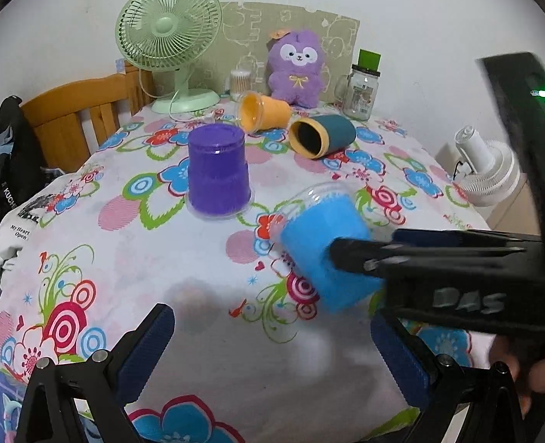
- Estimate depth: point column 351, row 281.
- It's 14.3 centimetres away.
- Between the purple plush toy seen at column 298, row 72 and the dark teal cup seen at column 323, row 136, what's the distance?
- ~29.8 centimetres
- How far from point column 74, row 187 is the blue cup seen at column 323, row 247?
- approx 35.4 centimetres
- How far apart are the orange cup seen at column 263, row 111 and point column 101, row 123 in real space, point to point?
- Close to 59.1 centimetres.
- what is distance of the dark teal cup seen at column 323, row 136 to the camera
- Maybe 30.6 centimetres.
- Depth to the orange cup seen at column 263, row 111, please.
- 35.2 centimetres or so.
